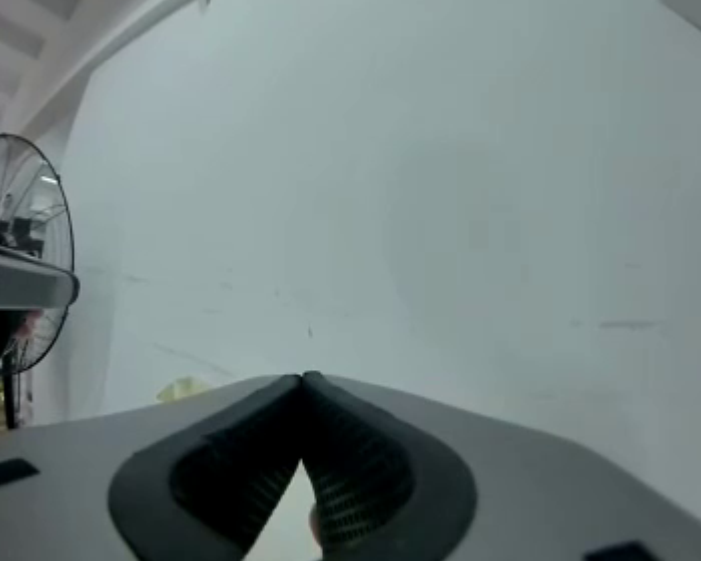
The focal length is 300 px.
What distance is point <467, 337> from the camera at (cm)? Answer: Around 45.2 centimeters
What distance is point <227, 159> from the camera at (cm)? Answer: Around 63.9 centimeters
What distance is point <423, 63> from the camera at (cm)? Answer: Around 48.3 centimeters
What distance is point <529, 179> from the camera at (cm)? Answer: Around 42.4 centimeters
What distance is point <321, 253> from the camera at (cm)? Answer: Around 54.0 centimeters
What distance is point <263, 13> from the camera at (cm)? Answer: Around 63.5 centimeters
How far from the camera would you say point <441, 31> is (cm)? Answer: Around 46.9 centimeters
